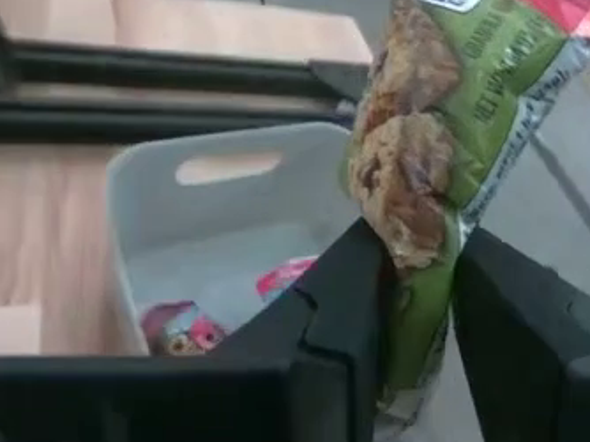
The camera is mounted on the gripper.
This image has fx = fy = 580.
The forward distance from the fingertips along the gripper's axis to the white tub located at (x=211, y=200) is 18.9 cm.
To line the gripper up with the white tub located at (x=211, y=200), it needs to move 9.3 cm to the left.
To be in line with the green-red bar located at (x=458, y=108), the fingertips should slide 0.5 cm to the right.
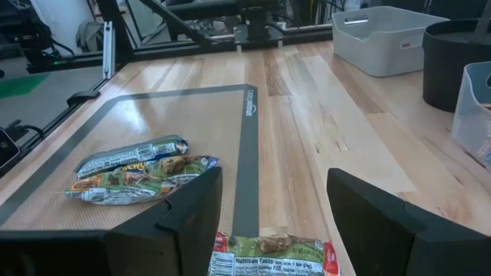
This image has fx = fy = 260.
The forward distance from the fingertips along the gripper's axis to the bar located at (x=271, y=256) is 5.8 cm.
